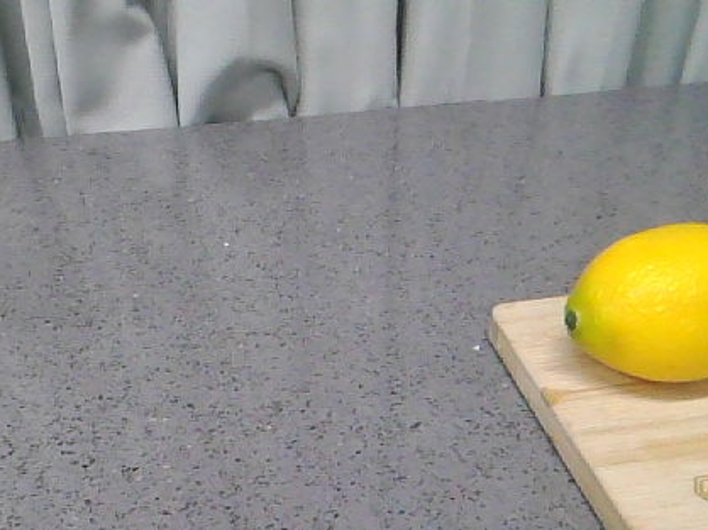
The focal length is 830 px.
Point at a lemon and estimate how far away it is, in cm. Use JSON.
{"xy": [676, 300], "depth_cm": 32.3}
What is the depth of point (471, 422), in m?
0.372
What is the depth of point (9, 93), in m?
0.649
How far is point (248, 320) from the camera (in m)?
0.446
